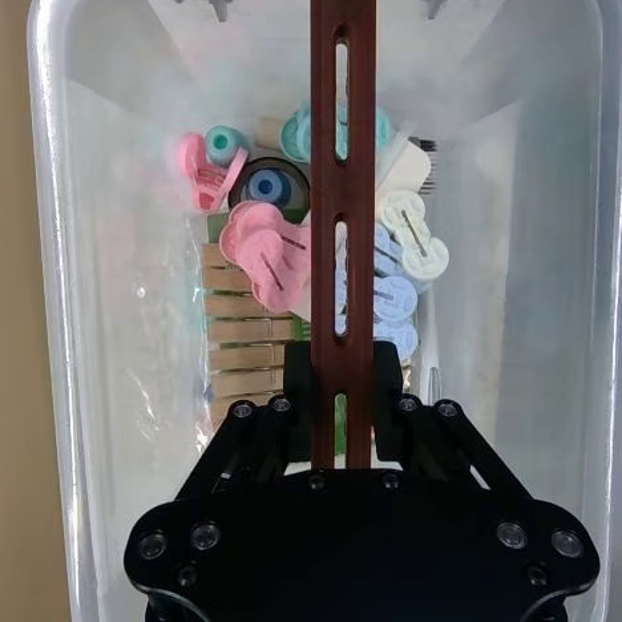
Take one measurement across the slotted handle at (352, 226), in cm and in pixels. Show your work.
Actual span: about 1.8 cm
Edges: (312, 226), (374, 226)
Apparent span = 374 - 312 = 62 px
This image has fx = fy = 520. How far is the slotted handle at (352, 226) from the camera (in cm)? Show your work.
Depth = focal length * actual span / apparent span = 520 * 1.8 / 62 = 15.1 cm
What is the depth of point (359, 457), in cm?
16.7
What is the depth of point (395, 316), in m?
0.313
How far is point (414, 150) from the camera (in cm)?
31.5
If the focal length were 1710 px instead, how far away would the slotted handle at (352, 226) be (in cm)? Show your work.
Depth = focal length * actual span / apparent span = 1710 * 1.8 / 62 = 49.6 cm
